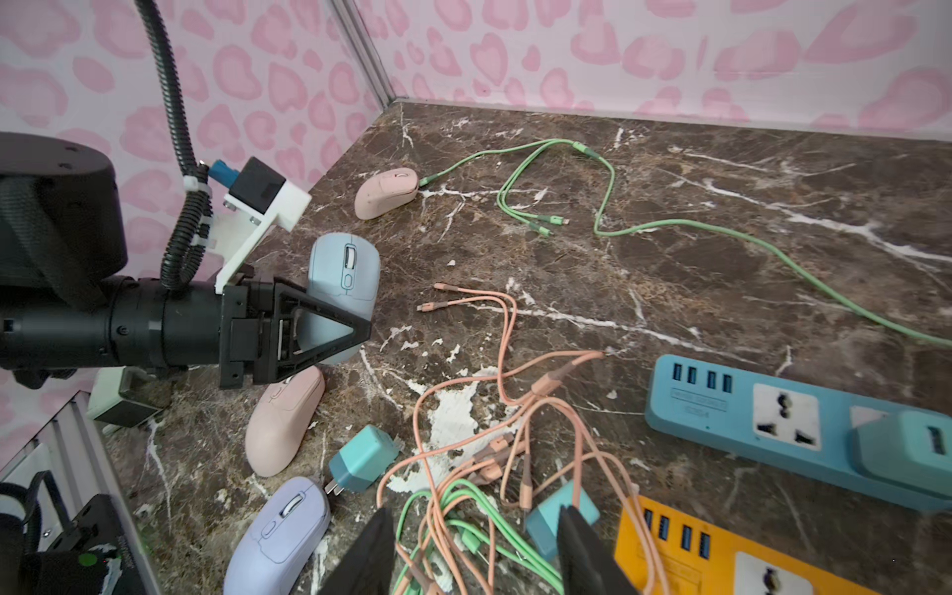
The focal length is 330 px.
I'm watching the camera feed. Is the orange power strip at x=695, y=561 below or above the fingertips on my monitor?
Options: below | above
below

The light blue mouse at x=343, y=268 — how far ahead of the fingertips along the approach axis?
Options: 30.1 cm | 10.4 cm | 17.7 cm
17.7 cm

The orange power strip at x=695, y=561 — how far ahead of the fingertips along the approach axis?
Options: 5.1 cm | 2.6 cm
5.1 cm

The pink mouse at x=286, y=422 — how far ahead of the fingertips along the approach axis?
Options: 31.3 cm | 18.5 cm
18.5 cm

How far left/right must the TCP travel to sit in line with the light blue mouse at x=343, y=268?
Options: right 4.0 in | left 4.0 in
left 4.0 in

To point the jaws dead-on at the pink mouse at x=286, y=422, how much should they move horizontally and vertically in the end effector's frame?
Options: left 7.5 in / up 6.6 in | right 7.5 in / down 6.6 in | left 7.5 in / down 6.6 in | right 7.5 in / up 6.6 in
left 7.5 in / down 6.6 in

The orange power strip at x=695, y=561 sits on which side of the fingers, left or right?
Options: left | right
right

